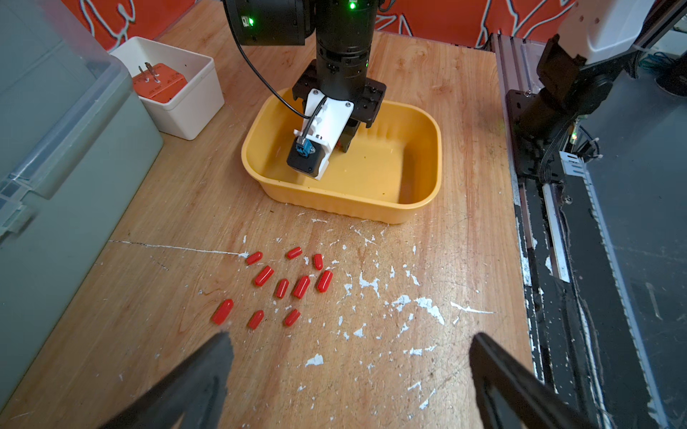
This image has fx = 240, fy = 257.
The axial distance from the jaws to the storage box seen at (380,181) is 27.4 cm.
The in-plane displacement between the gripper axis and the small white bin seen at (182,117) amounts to 23.3 cm to the left and 4.1 cm up.
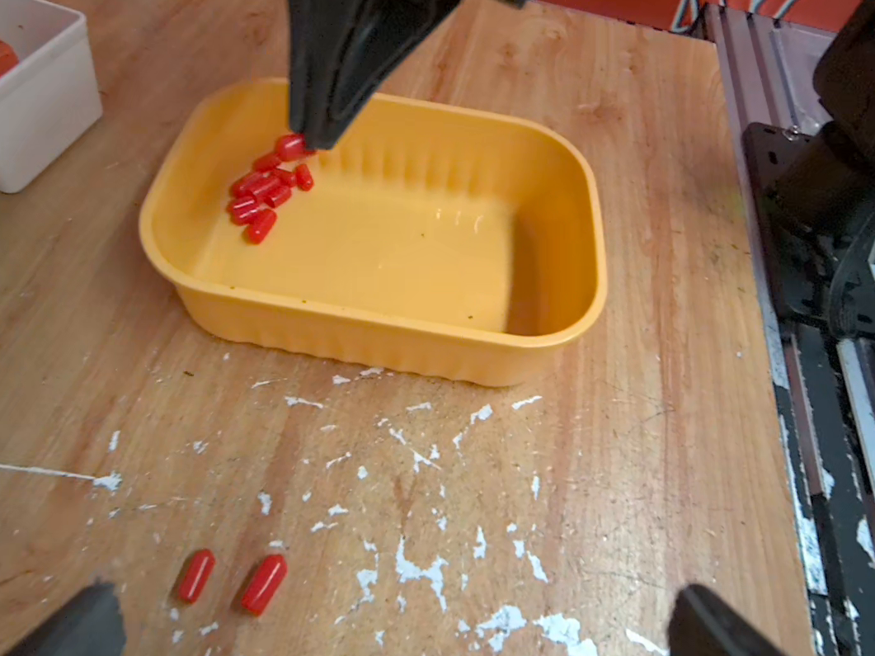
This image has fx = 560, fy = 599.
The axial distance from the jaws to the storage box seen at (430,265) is 27.2 cm.
